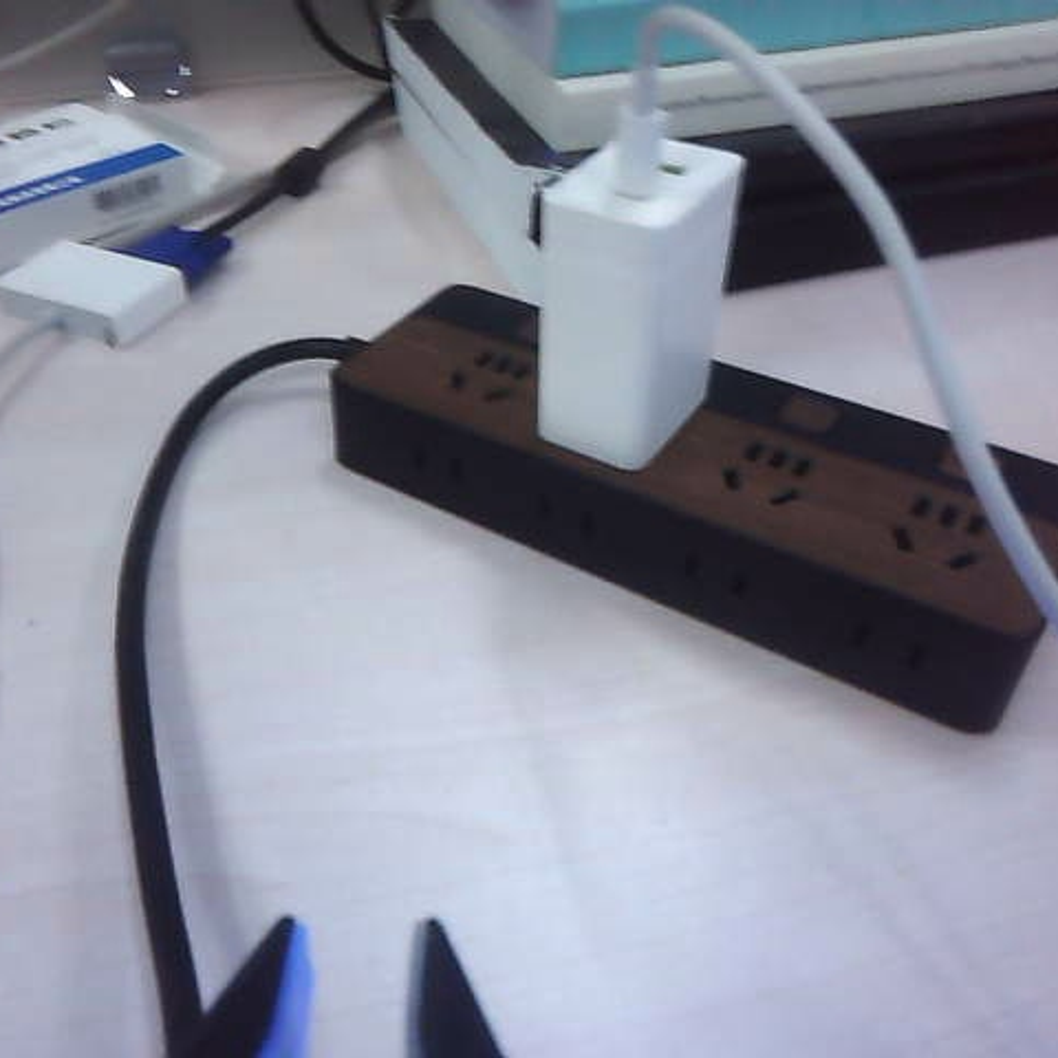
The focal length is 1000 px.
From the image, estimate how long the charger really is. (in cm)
I'd say 8.4cm.
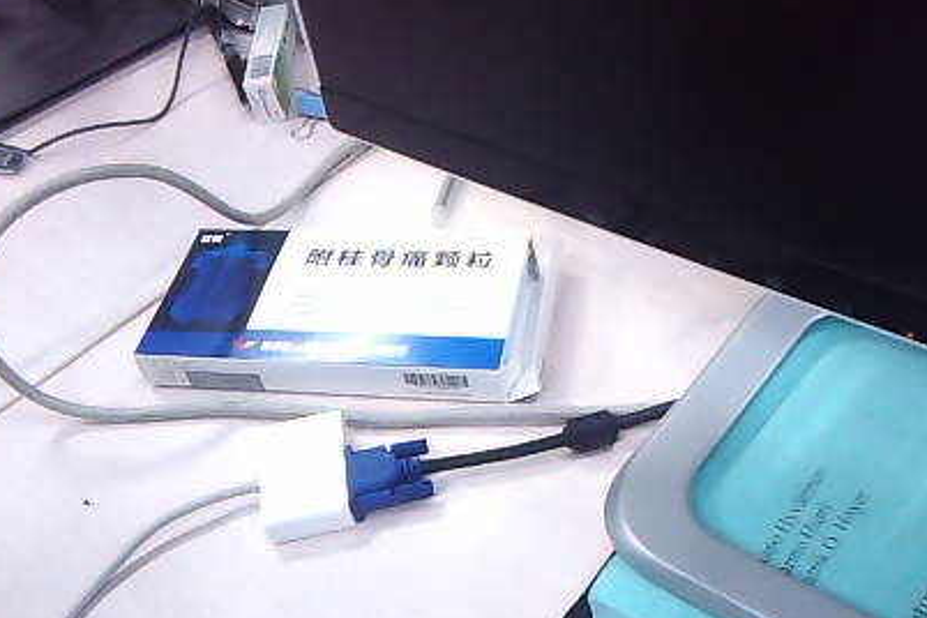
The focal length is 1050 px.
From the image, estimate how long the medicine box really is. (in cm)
I'd say 20.2cm.
